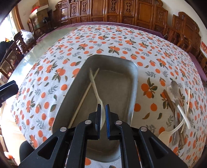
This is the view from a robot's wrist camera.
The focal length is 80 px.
1. which is deeper the cream spoon located at (96, 90) or the white tablecloth located at (110, 37)
Tell me briefly.
That's the white tablecloth.
2. Can you tell how far the surface at (69, 100) is from the camera (cm)? Tell me briefly.
That's 14.9 centimetres.
3. Find the depth of the surface at (155, 92). Give it in cm. Tell me briefly.
Estimated at 18.9 centimetres.
4. How far from the cream spoon located at (96, 90) is the white tablecloth located at (110, 37) (cm)? Tell me briefly.
Around 31.1 centimetres, point to point.
5. Relative to the camera, is the surface at (117, 106) nearer than the surface at (59, 77)? (yes/no)
Yes.
